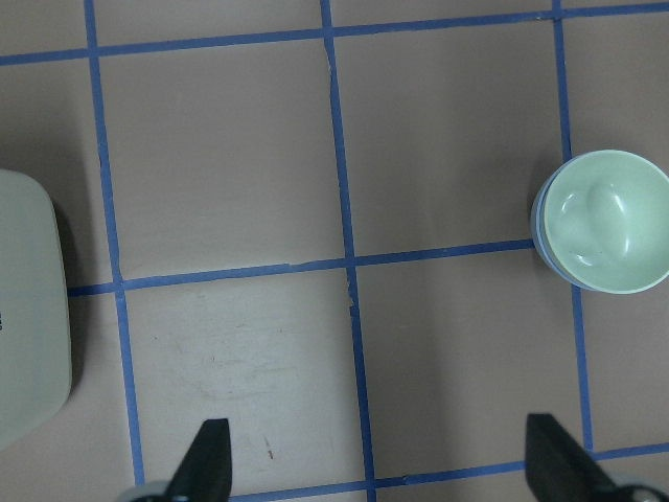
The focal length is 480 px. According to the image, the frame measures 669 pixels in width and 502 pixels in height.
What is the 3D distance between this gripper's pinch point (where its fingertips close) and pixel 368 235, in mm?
357

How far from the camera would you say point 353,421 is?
514 millimetres

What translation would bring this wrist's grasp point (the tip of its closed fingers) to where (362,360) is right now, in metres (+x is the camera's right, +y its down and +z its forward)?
(0.014, 0.056, 0.352)

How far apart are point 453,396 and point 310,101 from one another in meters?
0.345

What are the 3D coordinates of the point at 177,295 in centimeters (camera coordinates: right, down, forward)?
(-16.6, 4.4, 50.2)

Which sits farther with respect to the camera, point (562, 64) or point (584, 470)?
point (562, 64)

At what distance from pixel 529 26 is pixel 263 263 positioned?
37.3 centimetres

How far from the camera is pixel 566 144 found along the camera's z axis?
1.693 ft

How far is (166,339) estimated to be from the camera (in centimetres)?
50.3

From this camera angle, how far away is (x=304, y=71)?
0.500 meters

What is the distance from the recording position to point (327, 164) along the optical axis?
505 mm

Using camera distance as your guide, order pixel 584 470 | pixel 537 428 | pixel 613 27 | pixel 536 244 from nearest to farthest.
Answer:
pixel 584 470
pixel 537 428
pixel 536 244
pixel 613 27

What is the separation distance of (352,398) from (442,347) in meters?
0.110

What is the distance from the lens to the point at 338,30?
0.501 m

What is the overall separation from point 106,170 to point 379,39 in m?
0.312

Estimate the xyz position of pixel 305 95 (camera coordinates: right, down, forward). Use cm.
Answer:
(-3.3, -16.3, 50.1)

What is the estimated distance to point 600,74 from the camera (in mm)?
514

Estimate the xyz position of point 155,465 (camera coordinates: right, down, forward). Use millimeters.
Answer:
(-191, 223, 507)

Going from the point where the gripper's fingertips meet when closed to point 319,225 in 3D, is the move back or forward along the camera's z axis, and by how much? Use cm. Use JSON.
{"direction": "forward", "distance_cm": 34.6}

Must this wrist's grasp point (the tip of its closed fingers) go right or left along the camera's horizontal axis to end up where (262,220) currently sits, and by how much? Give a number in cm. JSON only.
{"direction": "left", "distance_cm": 9.0}

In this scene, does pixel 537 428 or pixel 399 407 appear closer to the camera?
pixel 537 428

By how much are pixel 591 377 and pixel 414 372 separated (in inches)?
7.61

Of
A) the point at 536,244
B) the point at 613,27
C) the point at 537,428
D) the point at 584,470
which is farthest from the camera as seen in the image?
the point at 613,27

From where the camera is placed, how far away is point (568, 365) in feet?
1.717

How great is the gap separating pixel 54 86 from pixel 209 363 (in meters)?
0.323

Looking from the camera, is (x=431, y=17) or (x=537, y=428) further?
(x=431, y=17)

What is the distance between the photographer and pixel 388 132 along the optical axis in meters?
0.506
